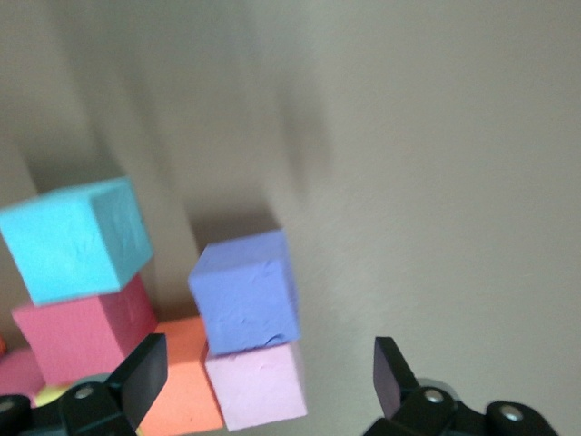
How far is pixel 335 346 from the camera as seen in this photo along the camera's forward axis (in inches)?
11.98

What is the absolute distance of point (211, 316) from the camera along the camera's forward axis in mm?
230

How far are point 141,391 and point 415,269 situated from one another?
0.730ft

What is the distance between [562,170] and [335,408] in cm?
27.5

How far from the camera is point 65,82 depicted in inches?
9.40

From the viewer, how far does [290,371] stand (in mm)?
244

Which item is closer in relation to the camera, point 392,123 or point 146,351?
point 146,351

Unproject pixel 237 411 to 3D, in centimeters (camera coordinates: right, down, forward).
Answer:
(-4.0, 13.6, 25.2)

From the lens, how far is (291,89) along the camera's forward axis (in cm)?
24.3

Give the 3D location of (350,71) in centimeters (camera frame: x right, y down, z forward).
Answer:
(4.0, -10.3, 24.1)

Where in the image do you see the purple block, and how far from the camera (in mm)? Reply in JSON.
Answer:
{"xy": [244, 291], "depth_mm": 226}

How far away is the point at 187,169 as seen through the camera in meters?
0.257

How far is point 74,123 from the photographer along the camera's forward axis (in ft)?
0.810

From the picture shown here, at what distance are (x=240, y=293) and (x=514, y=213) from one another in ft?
0.718

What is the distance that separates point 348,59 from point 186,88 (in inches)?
4.43

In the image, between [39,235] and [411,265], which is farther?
[411,265]

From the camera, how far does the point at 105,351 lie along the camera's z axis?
0.763ft

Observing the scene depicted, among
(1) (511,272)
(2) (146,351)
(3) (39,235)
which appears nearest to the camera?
(2) (146,351)
